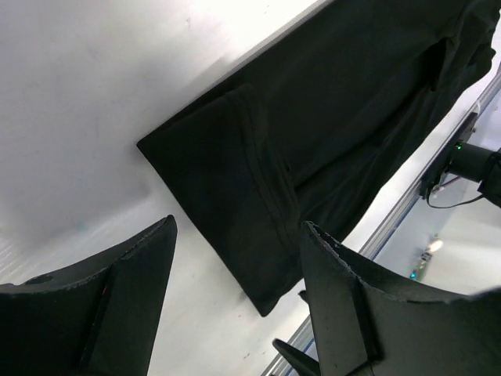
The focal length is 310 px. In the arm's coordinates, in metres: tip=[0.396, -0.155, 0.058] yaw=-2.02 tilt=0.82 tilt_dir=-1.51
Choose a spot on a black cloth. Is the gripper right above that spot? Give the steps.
Black cloth: pixel (298, 139)
Where the gripper would land: (193, 195)
Error right in the image ≈ 0.093 m
Error up in the image ≈ 0.010 m
Image right, in the arm's axes = (cos(yaw), sin(yaw)) = (cos(-2.02), sin(-2.02)) = (-0.434, -0.901)
Image up, in the arm's axes = (-sin(yaw), cos(yaw)) = (0.901, -0.434)
Move = error right * image right + error up * image up = 0.093 * (-0.434, -0.901) + 0.010 * (0.901, -0.434) = (-0.031, -0.088) m
Goal = tip + move = (0.396, -0.155) + (-0.031, -0.088) = (0.365, -0.243) m
Distance to move = sqrt((-0.031)^2 + (-0.088)^2) = 0.093 m
Lined up (within 0.02 m)? 0.093 >= 0.02, so no
